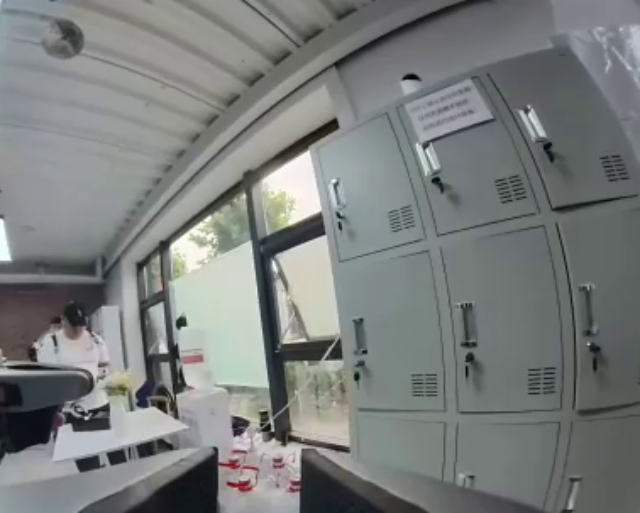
Q1. In terms of distance from the camera, does the spot at <112, 364> exceed the spot at <329, 229>? Yes or no?
A1. Yes.

Q2. Tell me how far into the scene the lockers at pixel <473, 302> sits, measured from the camera. Use meters. (Use 'n/a' if it's out of view.)
A2. ~0.61 metres.

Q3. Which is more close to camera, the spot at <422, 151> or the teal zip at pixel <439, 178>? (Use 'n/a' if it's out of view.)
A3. n/a

Q4. If you stretched a string from the spot at <237, 408> straight to the spot at <58, 254>, how long would it be, in meters?
A4. ~3.80 metres.

